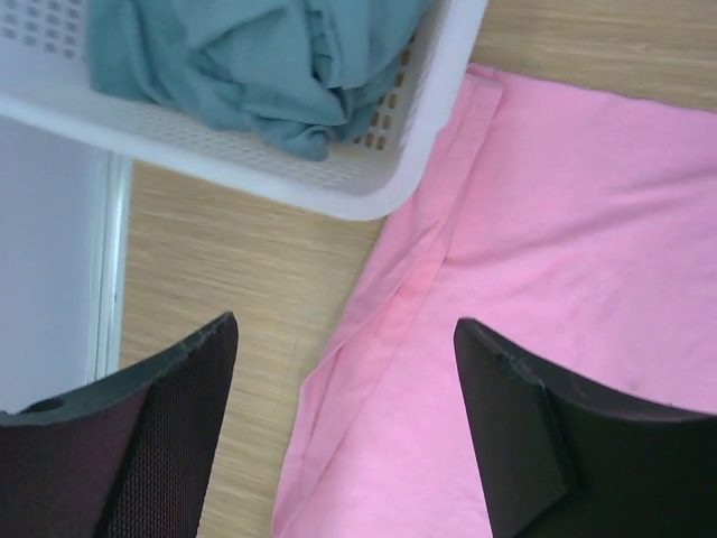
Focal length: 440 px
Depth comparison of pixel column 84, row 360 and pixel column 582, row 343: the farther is pixel column 84, row 360.
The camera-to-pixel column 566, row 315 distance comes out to 327 millimeters.
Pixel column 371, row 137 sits 336 millimeters from the camera.
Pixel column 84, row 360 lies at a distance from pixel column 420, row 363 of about 373 millimeters.
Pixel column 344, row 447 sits 387 millimeters from the camera.
